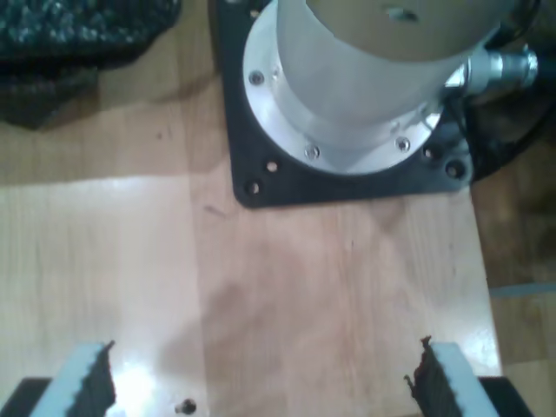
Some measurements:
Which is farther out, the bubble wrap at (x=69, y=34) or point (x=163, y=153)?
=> point (x=163, y=153)
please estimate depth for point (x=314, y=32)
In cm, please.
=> Point (x=314, y=32) sits about 21.4 cm away.
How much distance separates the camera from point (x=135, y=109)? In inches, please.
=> It's 12.3 in away.
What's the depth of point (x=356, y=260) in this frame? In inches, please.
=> It's about 12.2 in away.
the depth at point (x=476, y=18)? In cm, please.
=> Approximately 17.7 cm.
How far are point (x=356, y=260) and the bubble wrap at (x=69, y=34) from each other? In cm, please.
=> They're about 18.9 cm apart.
